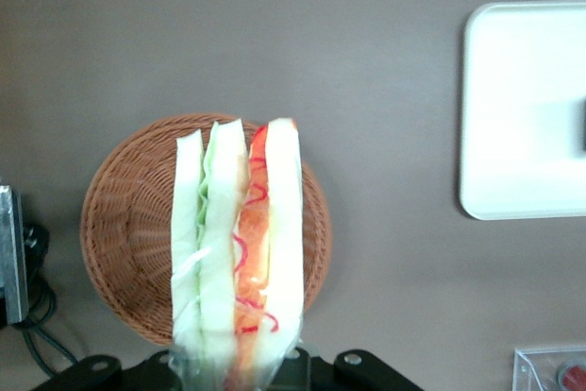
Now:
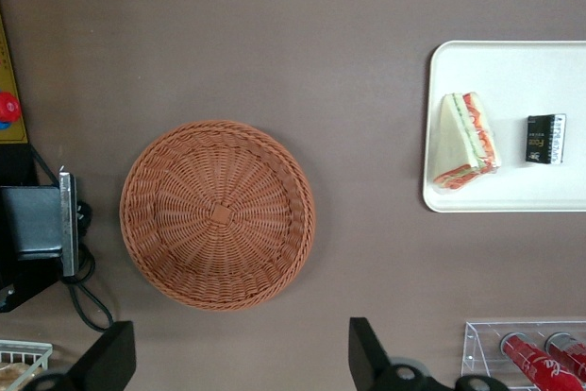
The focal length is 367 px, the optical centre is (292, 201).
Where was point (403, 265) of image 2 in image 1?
[437, 286]
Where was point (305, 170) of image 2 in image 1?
[314, 173]
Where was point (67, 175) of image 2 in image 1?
[6, 192]
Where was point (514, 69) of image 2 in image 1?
[570, 38]
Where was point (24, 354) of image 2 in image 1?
out of view
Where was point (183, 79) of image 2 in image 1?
[157, 65]
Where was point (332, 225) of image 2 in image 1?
[349, 240]
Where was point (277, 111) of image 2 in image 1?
[277, 102]
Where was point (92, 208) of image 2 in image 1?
[49, 230]
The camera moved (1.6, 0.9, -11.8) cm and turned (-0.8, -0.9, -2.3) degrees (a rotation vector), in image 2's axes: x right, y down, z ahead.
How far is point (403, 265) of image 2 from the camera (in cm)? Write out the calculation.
Match in image 1: (437, 286)
Lens distortion: small
With the camera's turn undone = (437, 286) rotated by (0.8, 0.9, 2.3) degrees = (440, 287)
Parallax in x = 440 − 403 = 37 px
Pixels from centre = 440 − 292 = 148 px
Depth = (focal length × move right − pixels from centre × move ahead) ÷ parallax = (367 × 1.6 − 148 × (-11.8)) ÷ 37 = (587.2 − (-1746.4)) ÷ 37 = 2333.6 ÷ 37 = 63.1 cm
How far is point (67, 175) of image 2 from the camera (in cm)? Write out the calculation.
Match in image 1: (6, 192)
Lens distortion: small
With the camera's turn undone = (6, 192) rotated by (0.8, 0.9, 2.3) degrees = (16, 176)
Parallax in x = 16 − 67 = -51 px
Pixels from centre = 16 − 292 = -276 px
Depth = (focal length × move right − pixels from centre × move ahead) ÷ parallax = (367 × 1.6 − (-276) × (-11.8)) ÷ (-51) = (587.2 − 3256.8) ÷ (-51) = -2669.6 ÷ (-51) = 52.3 cm
